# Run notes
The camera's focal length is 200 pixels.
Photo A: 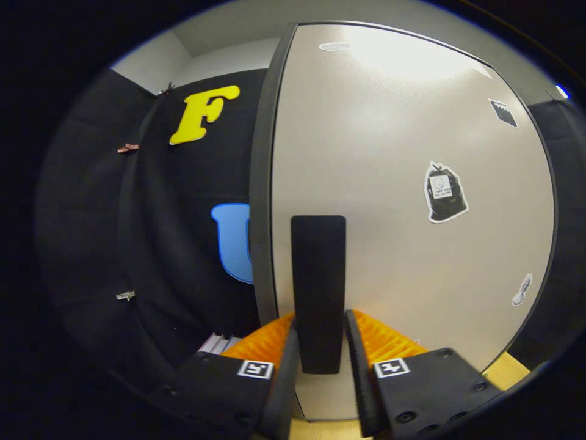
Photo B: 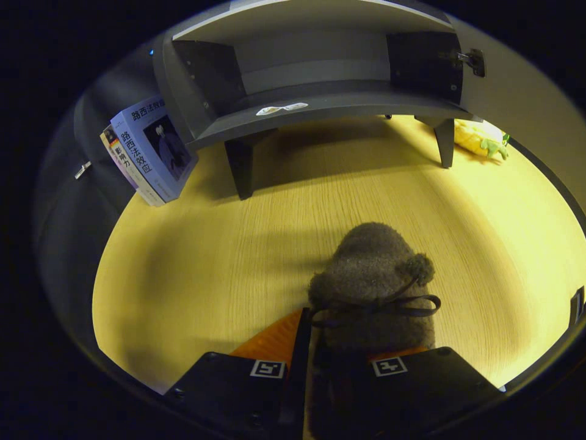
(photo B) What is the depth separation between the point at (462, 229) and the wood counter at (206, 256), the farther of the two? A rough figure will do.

~6 cm

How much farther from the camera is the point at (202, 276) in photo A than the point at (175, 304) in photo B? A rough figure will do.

39 cm

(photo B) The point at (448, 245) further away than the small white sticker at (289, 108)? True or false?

false

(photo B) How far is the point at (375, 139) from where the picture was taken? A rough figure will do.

~34 cm

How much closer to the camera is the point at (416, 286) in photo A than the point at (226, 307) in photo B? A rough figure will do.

5 cm

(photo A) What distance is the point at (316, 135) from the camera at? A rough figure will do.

~14 cm

